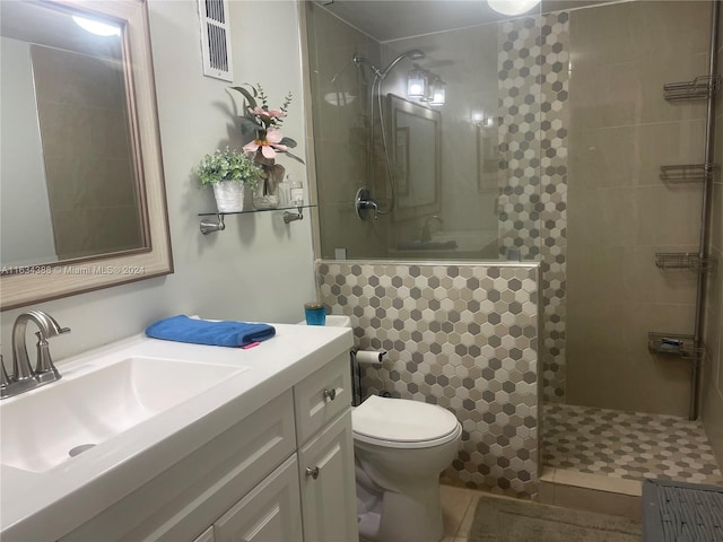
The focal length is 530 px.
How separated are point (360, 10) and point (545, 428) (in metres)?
2.31

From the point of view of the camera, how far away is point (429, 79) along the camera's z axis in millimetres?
2682

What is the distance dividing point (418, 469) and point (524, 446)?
0.59 m

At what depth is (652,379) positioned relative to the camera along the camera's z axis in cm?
285

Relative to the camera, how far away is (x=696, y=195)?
8.68 feet

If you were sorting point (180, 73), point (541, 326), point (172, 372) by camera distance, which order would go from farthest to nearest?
1. point (541, 326)
2. point (180, 73)
3. point (172, 372)

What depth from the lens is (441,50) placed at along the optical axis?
2648 mm

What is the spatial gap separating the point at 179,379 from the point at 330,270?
125 cm

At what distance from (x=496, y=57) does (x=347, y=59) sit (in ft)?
2.41

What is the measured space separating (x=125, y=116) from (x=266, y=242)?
779 mm

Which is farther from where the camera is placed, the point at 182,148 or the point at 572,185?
the point at 572,185

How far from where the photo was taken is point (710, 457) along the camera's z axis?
2.35 meters

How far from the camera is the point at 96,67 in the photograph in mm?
1444

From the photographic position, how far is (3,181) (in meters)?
1.23

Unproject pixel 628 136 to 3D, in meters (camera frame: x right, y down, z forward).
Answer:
(1.39, -0.70, 2.74)

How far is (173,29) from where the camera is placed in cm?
169

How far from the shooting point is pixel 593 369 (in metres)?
2.97

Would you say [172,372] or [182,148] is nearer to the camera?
[172,372]

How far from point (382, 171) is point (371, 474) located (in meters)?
1.52

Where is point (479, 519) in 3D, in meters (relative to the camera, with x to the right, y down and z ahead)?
(0.48, 1.01, 2.14)

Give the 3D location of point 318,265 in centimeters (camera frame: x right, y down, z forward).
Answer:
(-21, -2, 254)

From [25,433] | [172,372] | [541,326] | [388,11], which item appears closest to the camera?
[25,433]

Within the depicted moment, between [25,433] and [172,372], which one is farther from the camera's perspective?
[172,372]
